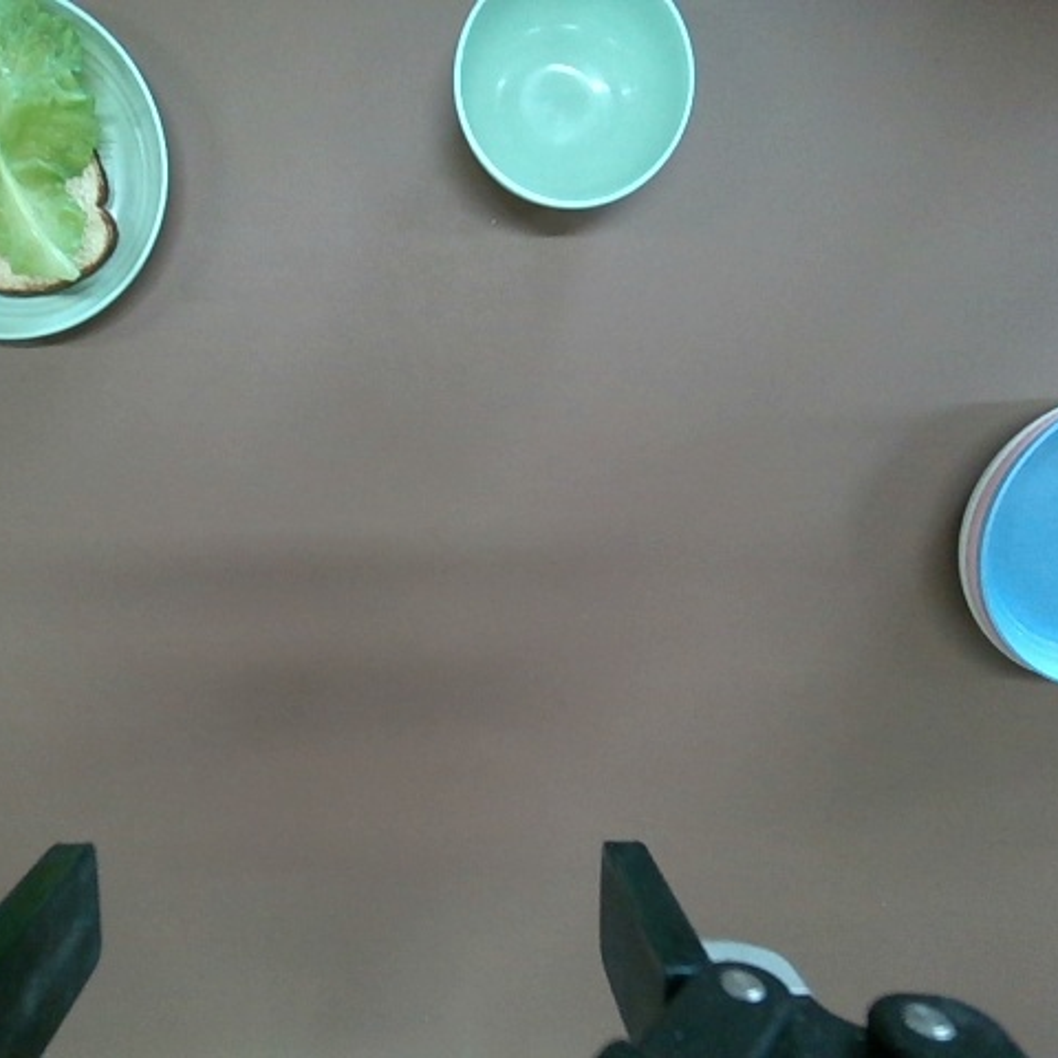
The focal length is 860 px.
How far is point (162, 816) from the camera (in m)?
0.597
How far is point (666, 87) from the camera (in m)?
0.491
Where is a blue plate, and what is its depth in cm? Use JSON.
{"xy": [1043, 527], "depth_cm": 56.8}
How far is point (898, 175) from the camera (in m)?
0.536
